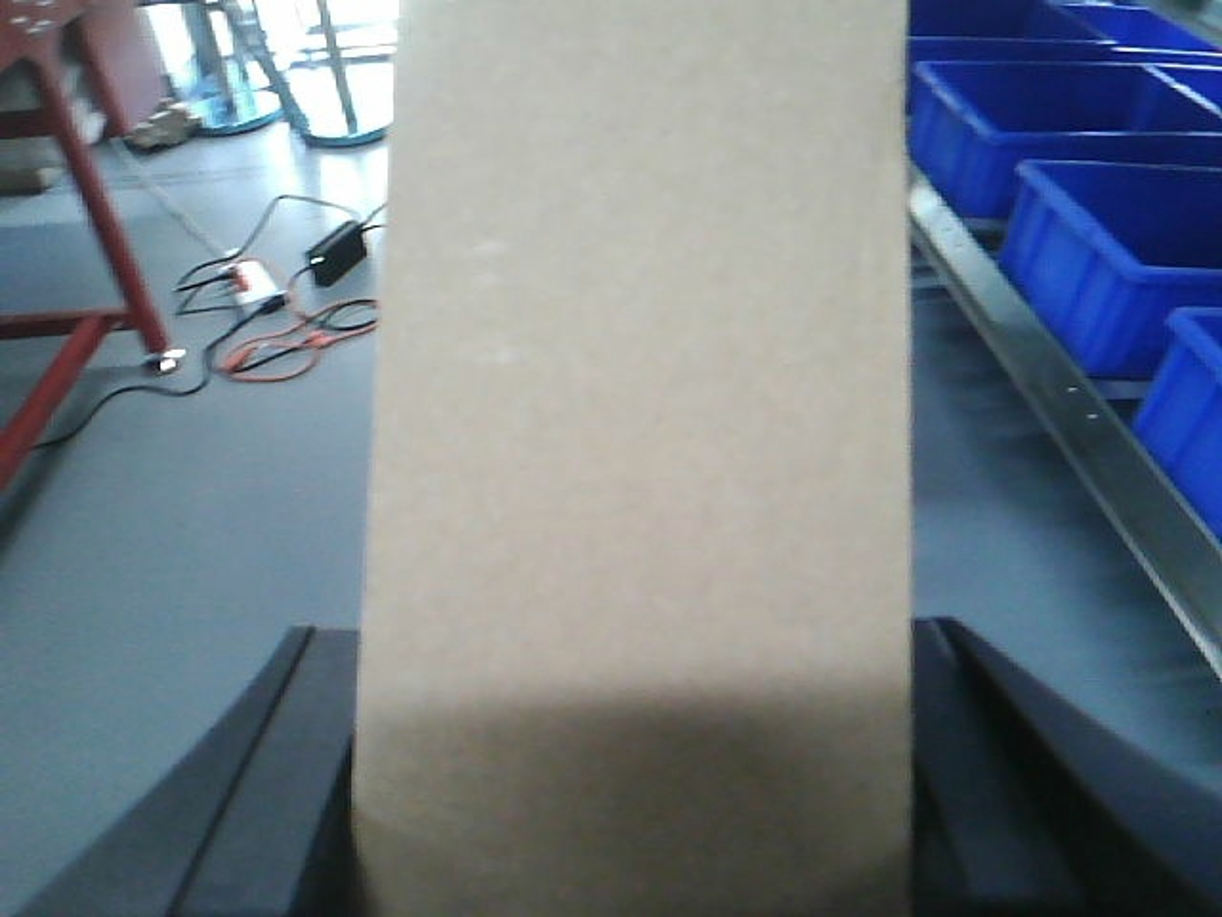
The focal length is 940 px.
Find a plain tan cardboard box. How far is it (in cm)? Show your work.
Position in the image: (642, 381)
Opposite edges: (373, 458), (909, 458)
Span in the image = 909 - 373 = 536 px
Real span: about 4.6 cm
Distance from the camera = focal length * real span / span in the image = 940 * 4.6 / 536 = 8.1 cm
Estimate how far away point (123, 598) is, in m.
1.078
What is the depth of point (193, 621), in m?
1.065
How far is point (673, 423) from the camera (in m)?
0.081
